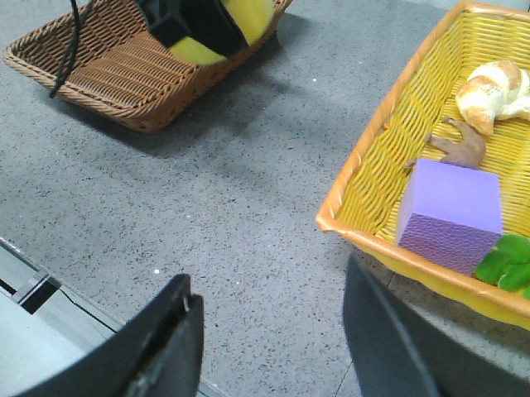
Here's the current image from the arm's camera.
Would panning the wrist camera slightly left bring the green leaf seen at (509,260) nearer the image centre?
=> No
After rotating the image a quarter turn to the left, would the green leaf seen at (509,260) sit above or below the tape seen at (249,18)?
=> Above
Would choosing the purple block seen at (451,215) be an error if the request was for whichever of the purple block seen at (451,215) and the tape seen at (249,18) is further right in the image?
=> No
Which side edge, right or left, could the purple block seen at (451,215) reach with the shorter sideways trip?
=> Right
